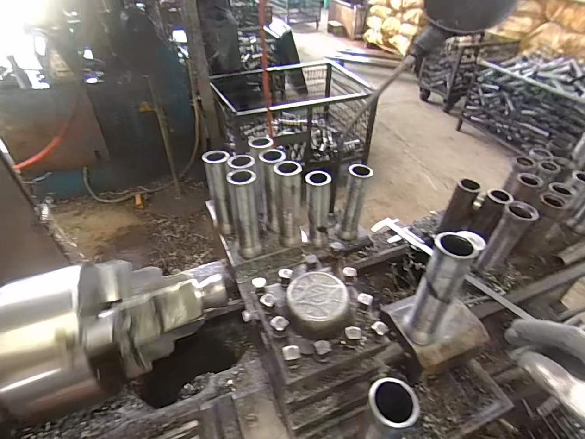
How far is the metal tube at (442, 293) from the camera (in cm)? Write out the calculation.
Opposite edges: (462, 236), (410, 340)
Actual size ≈ 17.2 cm
Size in the image = √((462 - 410)² + (340 - 236)²) = 116 px
Focal length ≈ 330 px
Distance from the camera = focal length × actual size / size in the image = 330 × 17.2 / 116 = 48.9 cm
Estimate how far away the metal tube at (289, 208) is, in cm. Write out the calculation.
Opposite edges: (288, 160), (288, 247)
Actual size ≈ 18.8 cm
Size in the image = 247 - 160 = 87 px
Distance from the camera = focal length × actual size / size in the image = 330 × 18.8 / 87 = 71.3 cm
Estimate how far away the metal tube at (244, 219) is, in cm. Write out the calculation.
Opposite edges: (240, 169), (248, 258)
Actual size ≈ 18.6 cm
Size in the image = √((248 - 240)² + (258 - 169)²) = 89 px
Distance from the camera = focal length × actual size / size in the image = 330 × 18.6 / 89 = 69.0 cm
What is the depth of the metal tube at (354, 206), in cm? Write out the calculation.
Opposite edges: (361, 163), (350, 240)
Actual size ≈ 18.7 cm
Size in the image = √((361 - 350)² + (240 - 163)²) = 78 px
Distance from the camera = focal length × actual size / size in the image = 330 × 18.7 / 78 = 79.1 cm
